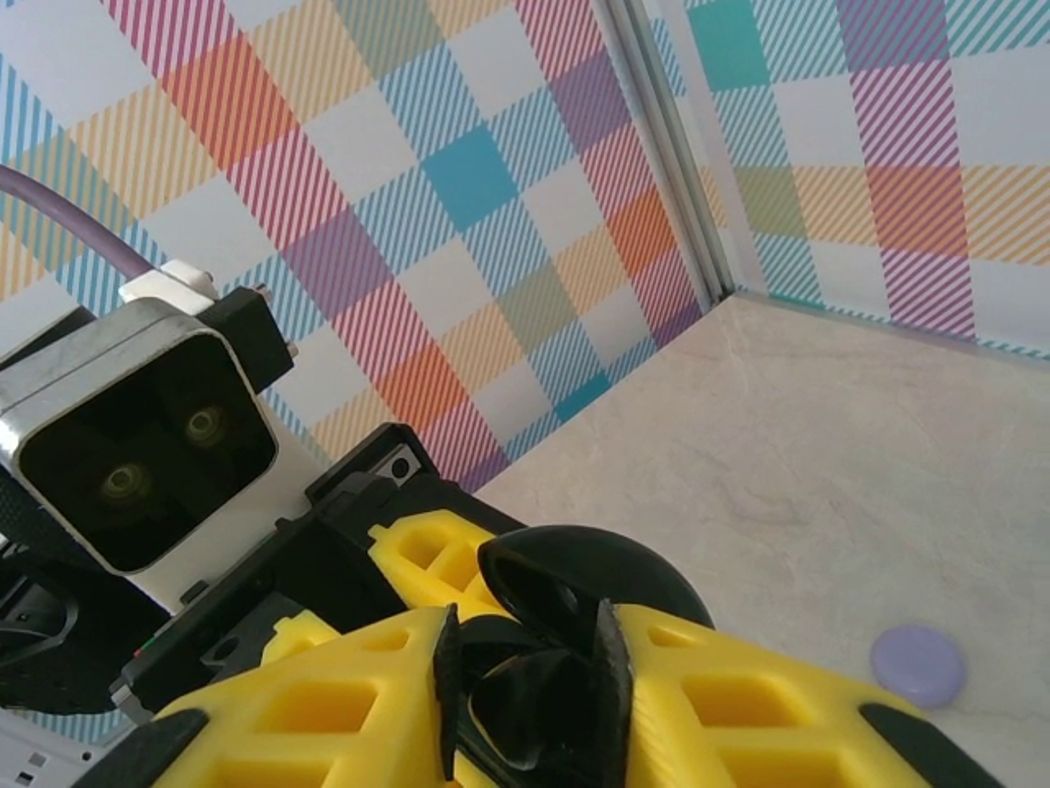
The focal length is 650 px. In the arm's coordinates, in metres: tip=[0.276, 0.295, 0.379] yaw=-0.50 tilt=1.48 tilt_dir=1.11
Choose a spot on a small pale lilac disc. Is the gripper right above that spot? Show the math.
Small pale lilac disc: at (917, 665)
Where the gripper would land: (555, 680)
Offset right in the picture ≈ 0.110 m
Offset up in the picture ≈ 0.187 m
Picture right, in the arm's axes = (cos(yaw), sin(yaw)) = (cos(-0.50), sin(-0.50)) = (0.878, -0.479)
Picture up, in the arm's axes = (-sin(yaw), cos(yaw)) = (0.479, 0.878)
Move = offset right × picture right + offset up × picture up = 0.110 × (0.878, -0.479) + 0.187 × (0.479, 0.878) = (0.186, 0.111) m
New position = tip + move = (0.276, 0.295) + (0.186, 0.111) = (0.462, 0.406) m
Length of the move = √(0.186² + 0.111²) = 0.217 m
Lined up (within 0.02 m)? 0.217 ≥ 0.02, so no
